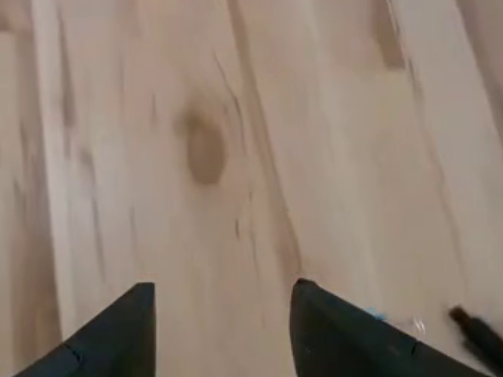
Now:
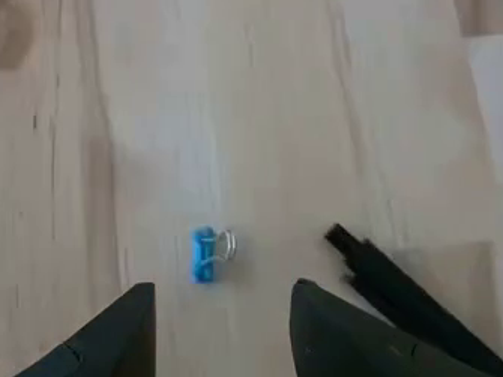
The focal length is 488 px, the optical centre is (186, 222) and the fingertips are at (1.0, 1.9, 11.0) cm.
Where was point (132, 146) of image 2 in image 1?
[313, 253]
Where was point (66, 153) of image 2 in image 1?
[265, 258]
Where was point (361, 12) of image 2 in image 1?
[447, 150]
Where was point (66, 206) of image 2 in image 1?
[270, 301]
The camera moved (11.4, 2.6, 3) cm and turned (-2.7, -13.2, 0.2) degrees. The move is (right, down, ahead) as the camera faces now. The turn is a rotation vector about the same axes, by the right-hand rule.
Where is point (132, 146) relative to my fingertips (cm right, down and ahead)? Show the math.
Same point in image 1: (313, 253)
Lens distortion: small
With the camera's turn undone = (313, 253) rotated by (2.7, 13.2, -0.2) degrees = (443, 231)
Parallax in x = 443 - 132 = 311 px
Pixels from centre = 443 - 186 = 257 px
Depth = (focal length * move right - pixels from centre * move ahead) / parallax = (488 * 11.4 - 257 * 3) / 311 = (5563.2 - 771) / 311 = 4792.2 / 311 = 15.4 cm
Right of the camera = (x - centre x) * depth / focal length = (132 - 186) * 15.4 / 488 = -1.7 cm
Down from the camera = (y - centre y) * depth / focal length = (146 - 222) * 15.4 / 488 = -2.4 cm
Offset = (right, down, depth) - fingertips = (-1.7, -2.4, 15.4) - (1.0, 1.9, 11.0) = (-2.7, -4.3, 4.4) cm
Would closing now pinch that exact spot? no
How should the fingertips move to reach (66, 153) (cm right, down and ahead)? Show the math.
Same point in image 1: (265, 258)
Lens distortion: small
With the camera's turn undone = (265, 258) rotated by (2.7, 13.2, -0.2) degrees = (387, 236)
Parallax in x = 387 - 66 = 321 px
Pixels from centre = 387 - 186 = 201 px
Depth = (focal length * move right - pixels from centre * move ahead) / parallax = (488 * 11.4 - 201 * 3) / 321 = (5563.2 - 603) / 321 = 4960.2 / 321 = 15.5 cm
Right of the camera = (x - centre x) * depth / focal length = (66 - 186) * 15.5 / 488 = -3.8 cm
Down from the camera = (y - centre y) * depth / focal length = (153 - 222) * 15.5 / 488 = -2.2 cm
Offset = (right, down, depth) - fingertips = (-3.8, -2.2, 15.5) - (1.0, 1.9, 11.0) = (-4.8, -4.1, 4.5) cm
Would closing now pinch that exact spot? no
